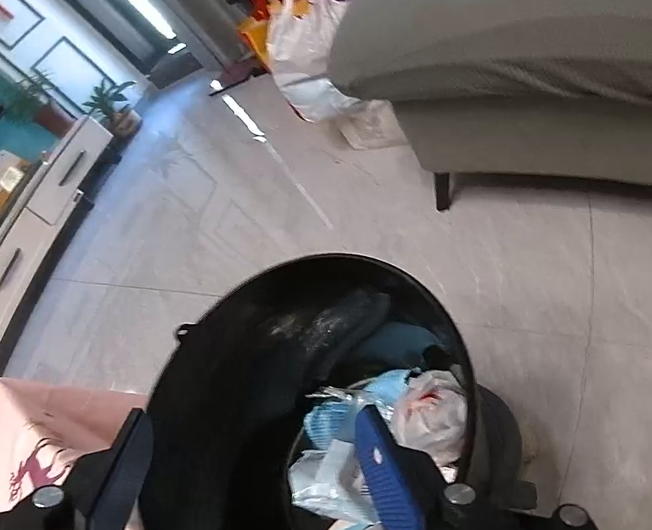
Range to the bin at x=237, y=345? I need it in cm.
30.7 cm
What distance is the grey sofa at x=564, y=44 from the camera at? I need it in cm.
36.2 cm
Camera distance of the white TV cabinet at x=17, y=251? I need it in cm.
154.8 cm
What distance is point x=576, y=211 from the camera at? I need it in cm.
65.6 cm
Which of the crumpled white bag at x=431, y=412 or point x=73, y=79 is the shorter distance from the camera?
the crumpled white bag at x=431, y=412
